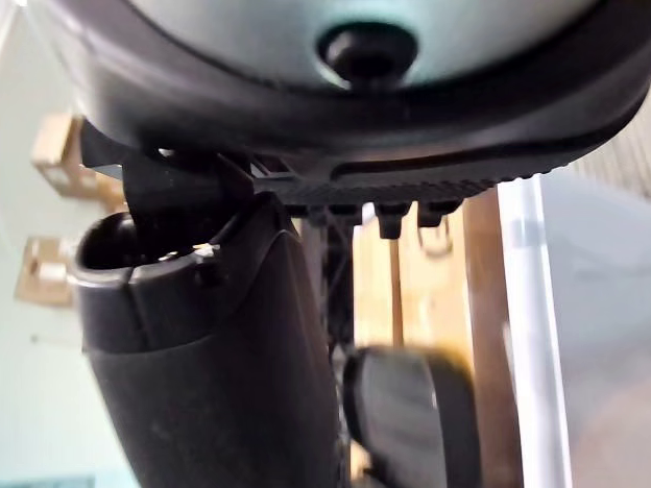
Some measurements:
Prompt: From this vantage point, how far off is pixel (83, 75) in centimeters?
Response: 5.3

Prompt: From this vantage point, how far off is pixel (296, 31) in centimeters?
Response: 4.3

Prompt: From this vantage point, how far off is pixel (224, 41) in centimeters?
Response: 4.6

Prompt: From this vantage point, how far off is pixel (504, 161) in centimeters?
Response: 6.1

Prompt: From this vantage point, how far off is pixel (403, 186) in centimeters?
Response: 7.2

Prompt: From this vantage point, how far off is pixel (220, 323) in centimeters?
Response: 5.5

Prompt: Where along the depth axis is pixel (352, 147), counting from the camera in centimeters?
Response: 5.6

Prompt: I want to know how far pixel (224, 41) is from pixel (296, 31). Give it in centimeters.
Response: 1.1

